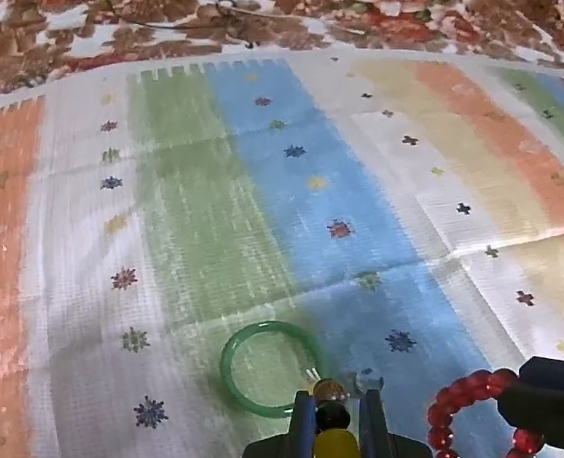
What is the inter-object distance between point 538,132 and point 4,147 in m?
0.730

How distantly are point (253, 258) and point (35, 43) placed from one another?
60.8 centimetres

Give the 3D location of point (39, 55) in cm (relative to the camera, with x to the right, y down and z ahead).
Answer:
(-40.1, -29.6, 62.3)

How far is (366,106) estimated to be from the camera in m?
0.560

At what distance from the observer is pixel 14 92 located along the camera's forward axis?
1.794 feet

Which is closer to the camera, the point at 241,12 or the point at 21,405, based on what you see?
the point at 21,405

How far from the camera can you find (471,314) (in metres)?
0.343

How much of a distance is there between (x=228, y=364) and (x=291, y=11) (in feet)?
2.335

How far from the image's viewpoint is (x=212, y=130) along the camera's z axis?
494mm

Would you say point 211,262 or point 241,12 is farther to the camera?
point 241,12

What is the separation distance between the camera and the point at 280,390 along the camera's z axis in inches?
11.41

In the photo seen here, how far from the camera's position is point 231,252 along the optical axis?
37.0 centimetres

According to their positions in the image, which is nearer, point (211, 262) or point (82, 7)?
point (211, 262)

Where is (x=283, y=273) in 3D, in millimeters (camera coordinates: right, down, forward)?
(1, 35, 359)

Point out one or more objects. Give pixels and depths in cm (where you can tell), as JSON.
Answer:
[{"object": "green jade bangle", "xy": [267, 367]}, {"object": "yellow-and-dark beaded bracelet", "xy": [334, 451]}, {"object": "striped cloth", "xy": [401, 196], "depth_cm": 43.6}]

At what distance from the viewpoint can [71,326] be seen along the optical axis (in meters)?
0.309

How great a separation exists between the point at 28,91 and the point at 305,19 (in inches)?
19.40

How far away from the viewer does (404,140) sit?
511 mm
